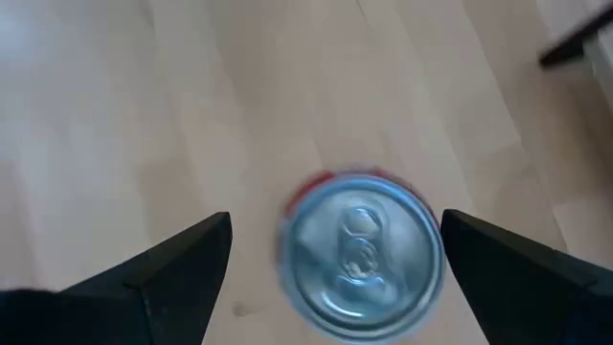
> The can at column 360, row 260 — how far ahead of the fingertips along the approach axis?
Approximately 7.8 centimeters
> Is the can at column 360, row 260 left or right of the gripper, and by how much?
Right 2.4 centimeters
